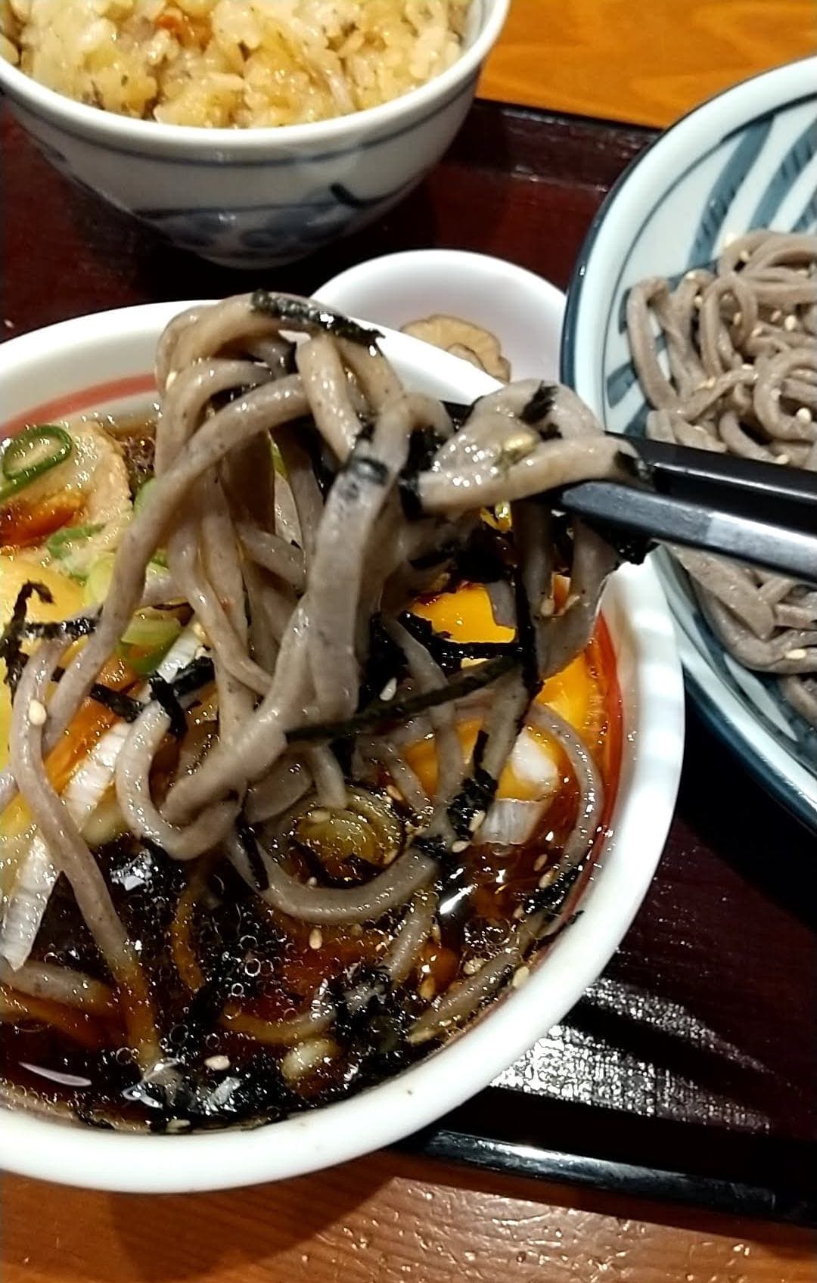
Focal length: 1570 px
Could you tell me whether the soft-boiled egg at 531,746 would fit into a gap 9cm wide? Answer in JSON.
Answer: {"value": true}
